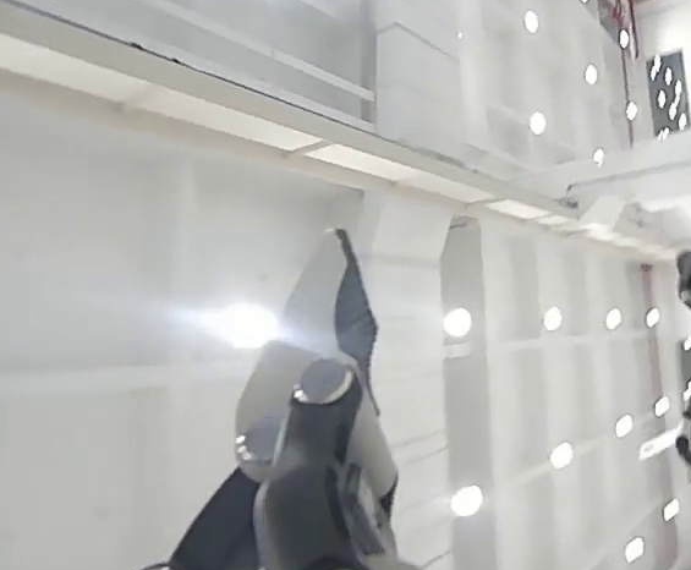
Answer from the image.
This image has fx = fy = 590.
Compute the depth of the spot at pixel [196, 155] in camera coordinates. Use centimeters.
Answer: The spot at pixel [196, 155] sits about 327.9 cm away.
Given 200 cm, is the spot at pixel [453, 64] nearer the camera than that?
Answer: nope
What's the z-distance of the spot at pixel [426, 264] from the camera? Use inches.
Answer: It's 161.9 in away.
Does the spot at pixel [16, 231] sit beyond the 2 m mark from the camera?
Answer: yep
